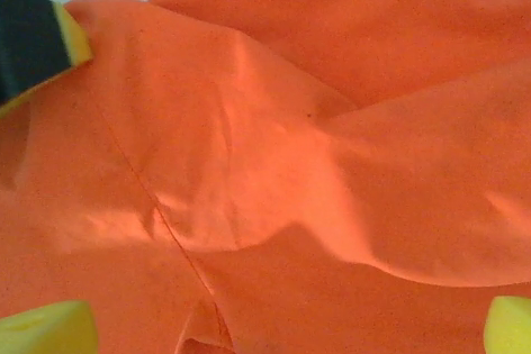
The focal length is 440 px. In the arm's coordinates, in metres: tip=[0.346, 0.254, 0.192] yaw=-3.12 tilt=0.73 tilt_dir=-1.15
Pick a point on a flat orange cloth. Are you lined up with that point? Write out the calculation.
Flat orange cloth: pixel (377, 168)
Where the gripper would land if it went straight down: (387, 276)
Error right in the image ≈ 0.002 m
Error up in the image ≈ 0.056 m
Image right, in the arm's axes = (cos(yaw), sin(yaw)) = (cos(-3.12), sin(-3.12)) = (-1.000, -0.022)
Image up, in the arm's axes = (-sin(yaw), cos(yaw)) = (0.022, -1.000)
Move = error right * image right + error up * image up = 0.002 * (-1.000, -0.022) + 0.056 * (0.022, -1.000) = (-0.001, -0.056) m
Goal = tip + move = (0.346, 0.254) + (-0.001, -0.056) = (0.345, 0.198) m
Length of the move = sqrt((-0.001)^2 + (-0.056)^2) = 0.056 m
Lined up (within 0.02 m)? 0.056 >= 0.02, so no
